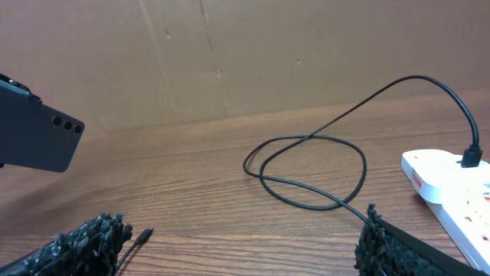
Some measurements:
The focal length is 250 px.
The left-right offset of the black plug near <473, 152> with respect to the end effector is 25 centimeters right.
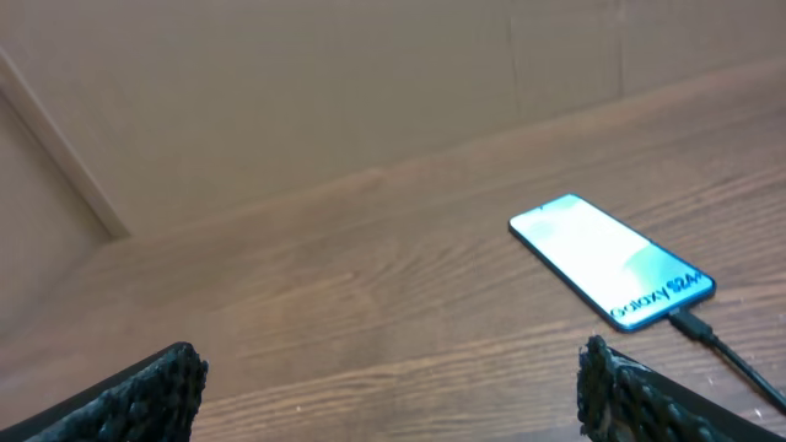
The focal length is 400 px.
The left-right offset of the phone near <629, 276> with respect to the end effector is 17 centimeters right.
